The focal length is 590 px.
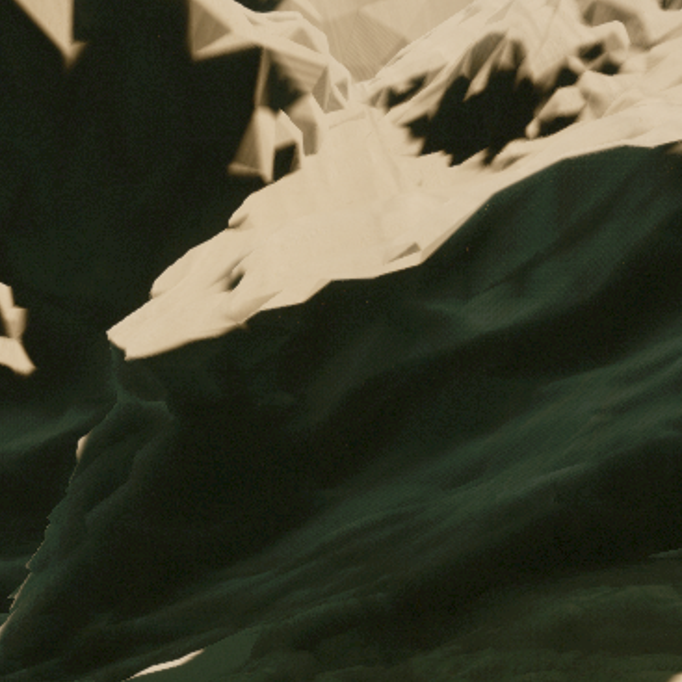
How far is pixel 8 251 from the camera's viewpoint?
10319 millimetres

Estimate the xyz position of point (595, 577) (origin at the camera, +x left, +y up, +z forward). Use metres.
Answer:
(-4.89, -4.67, 12.56)

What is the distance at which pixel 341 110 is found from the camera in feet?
42.0

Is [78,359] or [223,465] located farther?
[78,359]

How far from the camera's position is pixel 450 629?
13.1 metres

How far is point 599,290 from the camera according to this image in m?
6.79

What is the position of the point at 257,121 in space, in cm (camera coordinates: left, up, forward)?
(151, 382, 1031)

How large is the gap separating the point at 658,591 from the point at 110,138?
11.5 metres

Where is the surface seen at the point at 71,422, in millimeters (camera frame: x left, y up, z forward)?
(5694, -1725, 11791)

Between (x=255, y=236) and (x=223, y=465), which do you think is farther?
(x=255, y=236)

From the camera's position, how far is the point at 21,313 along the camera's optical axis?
9245mm

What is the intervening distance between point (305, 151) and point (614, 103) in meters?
5.08

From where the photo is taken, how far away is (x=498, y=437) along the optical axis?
794cm

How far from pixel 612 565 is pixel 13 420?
12.4 metres

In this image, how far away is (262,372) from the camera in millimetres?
5678

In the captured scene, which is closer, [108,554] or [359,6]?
[108,554]

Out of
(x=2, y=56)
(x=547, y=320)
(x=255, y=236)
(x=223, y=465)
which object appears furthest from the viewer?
(x=2, y=56)

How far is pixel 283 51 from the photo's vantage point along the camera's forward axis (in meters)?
10.4

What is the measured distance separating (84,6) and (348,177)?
5.22m

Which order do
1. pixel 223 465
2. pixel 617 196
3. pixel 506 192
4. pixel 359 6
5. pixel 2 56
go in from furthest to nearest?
1. pixel 359 6
2. pixel 2 56
3. pixel 223 465
4. pixel 617 196
5. pixel 506 192

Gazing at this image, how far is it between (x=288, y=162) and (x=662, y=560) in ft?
35.5

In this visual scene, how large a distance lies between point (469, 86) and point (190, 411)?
809 cm

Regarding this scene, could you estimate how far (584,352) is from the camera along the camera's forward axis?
650 cm
